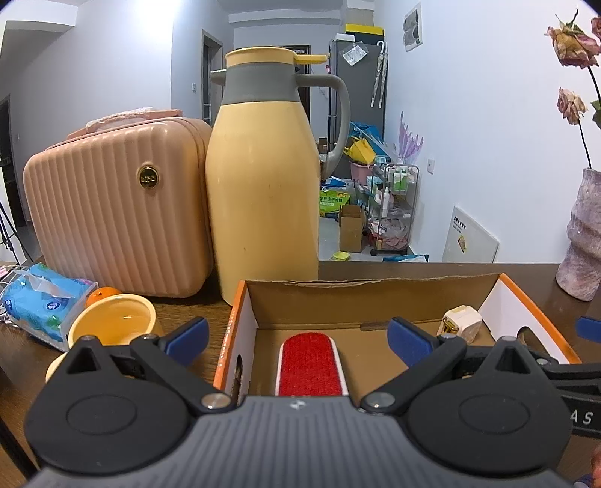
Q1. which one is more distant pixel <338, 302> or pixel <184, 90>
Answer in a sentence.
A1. It's pixel <184, 90>.

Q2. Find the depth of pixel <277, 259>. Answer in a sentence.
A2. Its depth is about 329 mm.

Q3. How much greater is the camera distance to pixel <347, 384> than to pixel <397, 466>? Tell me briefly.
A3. Roughly 218 mm.

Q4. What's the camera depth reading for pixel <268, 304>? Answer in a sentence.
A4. Its depth is about 309 mm.

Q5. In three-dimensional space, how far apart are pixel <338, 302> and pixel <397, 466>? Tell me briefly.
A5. About 275 mm.

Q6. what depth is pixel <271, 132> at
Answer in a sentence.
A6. The depth is 274 mm.

